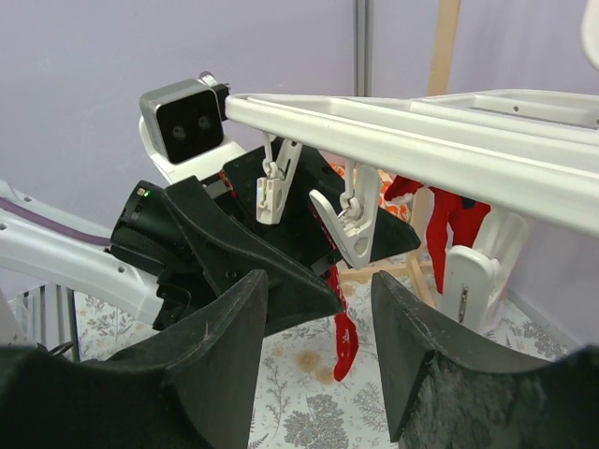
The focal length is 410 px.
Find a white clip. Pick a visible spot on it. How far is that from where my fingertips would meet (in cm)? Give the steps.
Where the fingertips would meet: pixel (318, 279), depth ≈ 14.9 cm
White clip: pixel (351, 224), depth ≈ 23.8 cm
Forward = object depth - fingertip depth = 23.8 - 14.9 = 8.9 cm
Right of the fingertips ≈ 1.9 cm
Down from the fingertips ≈ -2.1 cm
Straight-line distance = √(forward² + right² + down²) = √(8.9² + 1.9² + (-2.1)²) = 9.3 cm
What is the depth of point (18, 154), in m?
0.676
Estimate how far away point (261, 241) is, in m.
0.219
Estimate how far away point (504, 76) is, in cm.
59.4
